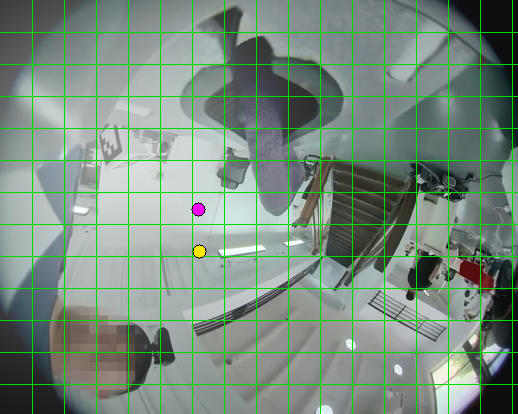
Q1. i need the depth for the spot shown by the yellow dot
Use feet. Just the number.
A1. 7.7

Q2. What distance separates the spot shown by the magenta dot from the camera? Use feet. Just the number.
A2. 6.7

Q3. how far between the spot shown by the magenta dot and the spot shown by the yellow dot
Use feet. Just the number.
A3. 3.2

